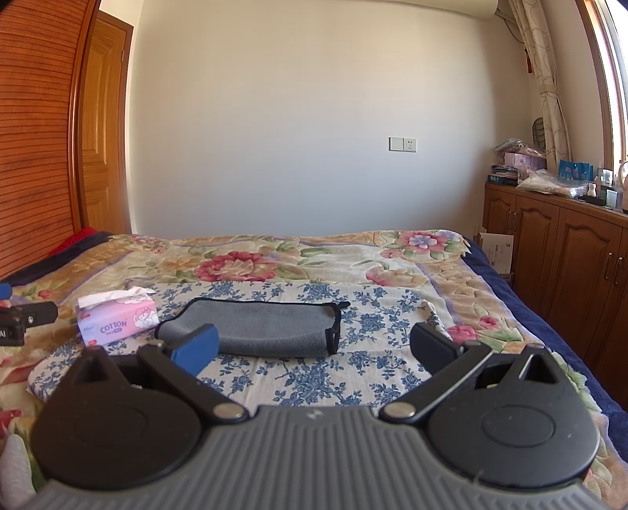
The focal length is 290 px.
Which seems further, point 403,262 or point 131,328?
point 403,262

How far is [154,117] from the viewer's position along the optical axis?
1.675m

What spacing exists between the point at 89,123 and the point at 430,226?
93.07 inches

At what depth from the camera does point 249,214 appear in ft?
6.118

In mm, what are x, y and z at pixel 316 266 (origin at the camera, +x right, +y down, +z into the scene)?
(3, 30, 857)

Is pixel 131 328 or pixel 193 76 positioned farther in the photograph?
pixel 193 76

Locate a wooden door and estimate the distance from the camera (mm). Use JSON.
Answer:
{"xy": [102, 130], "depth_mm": 1447}

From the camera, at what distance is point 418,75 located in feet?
4.901

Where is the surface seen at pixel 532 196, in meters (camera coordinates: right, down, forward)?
(1.088, -0.302, 1.138)

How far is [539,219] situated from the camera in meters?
1.090

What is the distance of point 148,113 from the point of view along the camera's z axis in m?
1.667

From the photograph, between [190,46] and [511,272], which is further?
[190,46]

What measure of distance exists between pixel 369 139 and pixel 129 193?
5.771ft

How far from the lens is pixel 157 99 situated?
5.353 ft

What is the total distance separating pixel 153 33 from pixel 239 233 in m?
1.765

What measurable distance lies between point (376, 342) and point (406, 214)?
1.479 metres

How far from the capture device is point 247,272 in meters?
0.830

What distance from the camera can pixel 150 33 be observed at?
1.451m
